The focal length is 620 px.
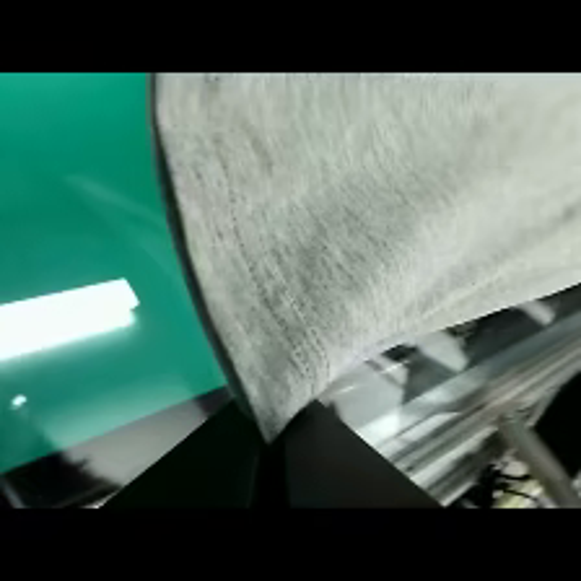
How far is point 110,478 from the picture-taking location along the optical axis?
12.05 inches

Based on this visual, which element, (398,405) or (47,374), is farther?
(398,405)

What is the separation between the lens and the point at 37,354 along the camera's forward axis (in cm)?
22.8

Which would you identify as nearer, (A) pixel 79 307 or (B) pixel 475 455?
(A) pixel 79 307

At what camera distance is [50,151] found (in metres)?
0.182

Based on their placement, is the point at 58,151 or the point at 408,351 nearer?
the point at 58,151

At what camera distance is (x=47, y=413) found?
0.250 metres

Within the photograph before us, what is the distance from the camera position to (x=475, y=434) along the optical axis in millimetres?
630

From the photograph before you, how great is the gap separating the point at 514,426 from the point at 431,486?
109 mm

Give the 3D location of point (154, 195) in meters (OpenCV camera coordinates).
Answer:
(-0.040, -0.036, 0.216)

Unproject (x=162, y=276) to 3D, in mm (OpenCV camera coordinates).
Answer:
(-42, -9, 243)

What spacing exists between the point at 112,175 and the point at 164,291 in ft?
0.203

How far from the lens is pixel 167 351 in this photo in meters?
0.274

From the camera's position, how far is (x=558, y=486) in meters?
0.553

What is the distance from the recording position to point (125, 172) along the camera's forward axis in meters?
0.203

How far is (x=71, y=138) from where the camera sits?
184mm

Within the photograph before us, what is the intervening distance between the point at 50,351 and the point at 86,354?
0.016m

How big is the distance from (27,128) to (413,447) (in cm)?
44.9

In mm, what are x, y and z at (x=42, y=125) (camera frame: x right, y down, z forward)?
(-64, -49, 176)

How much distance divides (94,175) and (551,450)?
2.254ft

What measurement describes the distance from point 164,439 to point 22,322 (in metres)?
0.123

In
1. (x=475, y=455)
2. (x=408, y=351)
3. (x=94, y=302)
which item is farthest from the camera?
(x=475, y=455)

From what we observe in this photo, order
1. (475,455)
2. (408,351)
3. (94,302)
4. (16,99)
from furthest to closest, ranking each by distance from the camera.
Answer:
(475,455)
(408,351)
(94,302)
(16,99)
